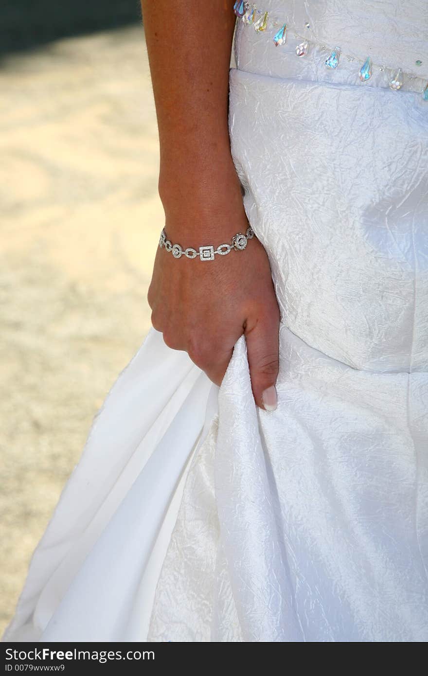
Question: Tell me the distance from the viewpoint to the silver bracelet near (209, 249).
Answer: The silver bracelet near (209, 249) sits about 742 mm away.

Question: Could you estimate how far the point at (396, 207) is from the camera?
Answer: The camera is 684 mm from the point at (396, 207).

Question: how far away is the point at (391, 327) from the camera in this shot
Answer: That's 706 mm.

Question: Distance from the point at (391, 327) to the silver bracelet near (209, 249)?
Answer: It's about 133 mm.

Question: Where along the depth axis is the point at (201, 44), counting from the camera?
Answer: About 715 mm.

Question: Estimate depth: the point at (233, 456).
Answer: I'd say 737 mm.

